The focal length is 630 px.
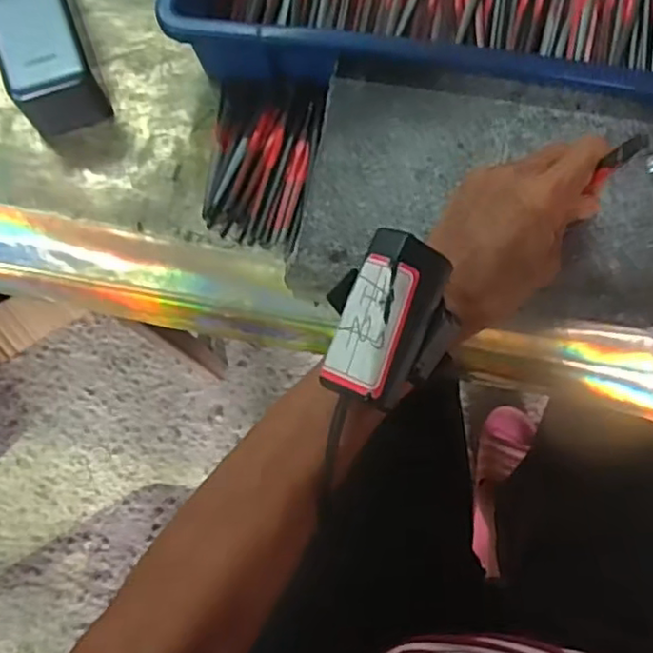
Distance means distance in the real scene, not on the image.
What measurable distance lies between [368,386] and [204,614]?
0.11m

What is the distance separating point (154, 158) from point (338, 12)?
16.3 centimetres

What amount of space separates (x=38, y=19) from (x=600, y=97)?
1.185 feet

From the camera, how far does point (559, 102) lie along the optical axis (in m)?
0.39

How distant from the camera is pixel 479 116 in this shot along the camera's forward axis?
1.279ft

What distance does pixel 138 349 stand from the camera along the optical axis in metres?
0.96

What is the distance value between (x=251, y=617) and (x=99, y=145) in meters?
0.33

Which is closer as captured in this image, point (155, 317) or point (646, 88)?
point (646, 88)

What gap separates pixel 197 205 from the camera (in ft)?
1.45

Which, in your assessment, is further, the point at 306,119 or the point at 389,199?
the point at 306,119

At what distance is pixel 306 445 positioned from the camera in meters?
0.28

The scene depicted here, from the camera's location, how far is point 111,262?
1.448 ft

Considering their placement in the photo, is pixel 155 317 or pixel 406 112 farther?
pixel 155 317

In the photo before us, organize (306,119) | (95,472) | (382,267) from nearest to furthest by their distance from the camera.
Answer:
(382,267) < (306,119) < (95,472)

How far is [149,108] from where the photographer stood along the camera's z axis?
45.4cm

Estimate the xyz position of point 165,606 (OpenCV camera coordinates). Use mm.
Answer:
(-63, 110, 253)

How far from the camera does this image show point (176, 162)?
444 millimetres

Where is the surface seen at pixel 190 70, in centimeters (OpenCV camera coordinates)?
(-9.8, -18.5, 46.1)

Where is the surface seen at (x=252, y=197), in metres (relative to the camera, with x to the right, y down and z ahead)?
(-0.049, -0.087, 0.429)

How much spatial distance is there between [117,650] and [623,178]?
0.36 m

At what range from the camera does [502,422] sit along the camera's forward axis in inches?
36.35

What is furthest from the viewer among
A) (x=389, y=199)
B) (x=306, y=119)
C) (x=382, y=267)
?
(x=306, y=119)

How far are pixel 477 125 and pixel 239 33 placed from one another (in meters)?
0.16
